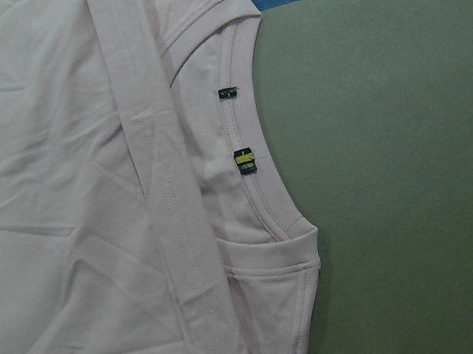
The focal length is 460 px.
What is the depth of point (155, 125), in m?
0.313
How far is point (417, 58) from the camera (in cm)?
29.4
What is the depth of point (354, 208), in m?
0.288
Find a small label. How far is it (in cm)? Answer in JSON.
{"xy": [244, 158], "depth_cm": 30.1}
